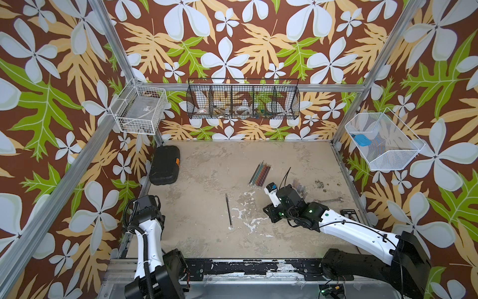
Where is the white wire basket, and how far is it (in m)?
(135, 116), 0.830 m
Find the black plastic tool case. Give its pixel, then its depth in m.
(165, 166), 1.019 m
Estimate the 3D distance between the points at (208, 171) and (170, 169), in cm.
21.2
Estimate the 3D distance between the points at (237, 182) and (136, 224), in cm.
55.9
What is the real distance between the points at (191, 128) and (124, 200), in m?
0.56
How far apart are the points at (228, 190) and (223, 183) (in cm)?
5.6
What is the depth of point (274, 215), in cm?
71.7
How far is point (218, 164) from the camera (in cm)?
111.2
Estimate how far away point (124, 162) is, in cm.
89.3
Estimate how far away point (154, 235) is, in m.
0.51
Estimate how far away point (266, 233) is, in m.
0.86
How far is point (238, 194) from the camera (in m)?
0.98
